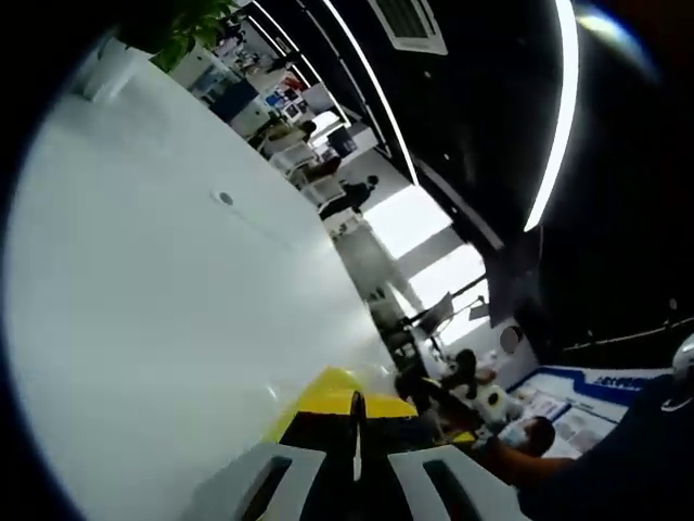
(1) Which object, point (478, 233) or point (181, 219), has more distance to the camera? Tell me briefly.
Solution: Of point (478, 233) and point (181, 219), the one farther from the camera is point (478, 233).
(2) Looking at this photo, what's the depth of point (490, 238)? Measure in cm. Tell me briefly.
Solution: The distance from the camera to point (490, 238) is 369.2 cm.
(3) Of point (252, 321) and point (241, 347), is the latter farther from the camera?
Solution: no
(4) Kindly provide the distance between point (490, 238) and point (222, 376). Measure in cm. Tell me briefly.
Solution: The Euclidean distance from point (490, 238) to point (222, 376) measures 443.7 cm.
